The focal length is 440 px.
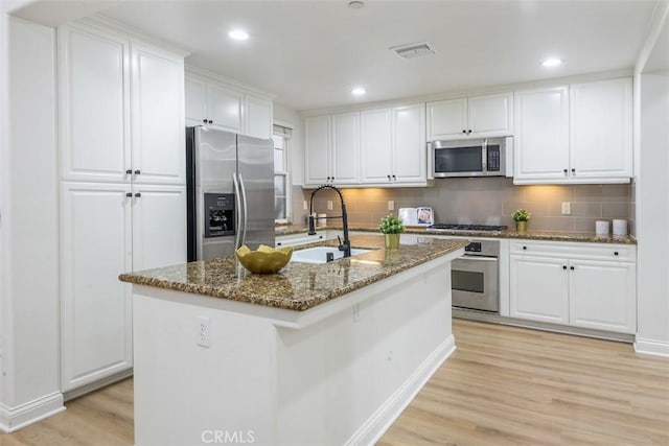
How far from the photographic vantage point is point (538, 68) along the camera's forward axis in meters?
3.83

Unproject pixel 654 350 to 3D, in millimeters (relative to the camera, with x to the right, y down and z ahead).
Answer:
(2551, 1015, 3479)

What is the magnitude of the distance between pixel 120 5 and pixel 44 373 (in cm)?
216

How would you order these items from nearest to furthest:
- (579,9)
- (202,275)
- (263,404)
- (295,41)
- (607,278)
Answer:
(263,404)
(202,275)
(579,9)
(295,41)
(607,278)

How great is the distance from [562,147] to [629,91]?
27.1 inches

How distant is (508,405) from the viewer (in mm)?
2594

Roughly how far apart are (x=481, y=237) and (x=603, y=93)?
1681mm

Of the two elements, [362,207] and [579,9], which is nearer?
[579,9]

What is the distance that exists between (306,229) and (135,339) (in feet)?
10.3

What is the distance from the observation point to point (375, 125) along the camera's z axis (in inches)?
203

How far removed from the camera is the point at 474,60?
3609 mm

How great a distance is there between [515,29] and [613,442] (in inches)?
100

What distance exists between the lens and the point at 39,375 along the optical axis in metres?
2.44

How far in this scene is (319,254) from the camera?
9.73 ft

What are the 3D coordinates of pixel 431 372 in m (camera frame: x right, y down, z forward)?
(0.67, 1.04, 3.03)

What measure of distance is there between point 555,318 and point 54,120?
4162 millimetres

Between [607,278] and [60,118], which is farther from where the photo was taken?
[607,278]

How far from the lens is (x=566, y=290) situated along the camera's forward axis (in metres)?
3.91

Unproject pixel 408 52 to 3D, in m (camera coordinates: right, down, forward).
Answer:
(0.57, -1.32, 3.39)

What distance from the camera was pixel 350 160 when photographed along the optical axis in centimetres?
532

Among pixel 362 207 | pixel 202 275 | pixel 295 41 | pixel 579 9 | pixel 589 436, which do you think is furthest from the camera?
pixel 362 207

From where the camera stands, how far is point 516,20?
2807 mm

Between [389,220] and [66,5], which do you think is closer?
[66,5]
